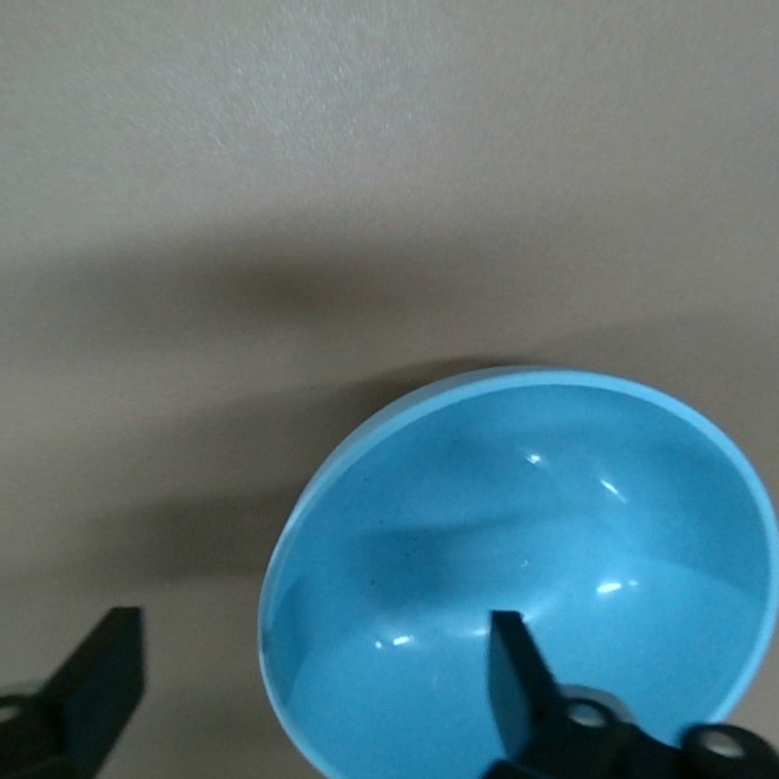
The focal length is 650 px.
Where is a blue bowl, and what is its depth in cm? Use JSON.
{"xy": [554, 512], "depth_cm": 19.7}
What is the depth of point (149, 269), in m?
0.179
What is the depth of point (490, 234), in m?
0.185
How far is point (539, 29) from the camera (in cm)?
17.1
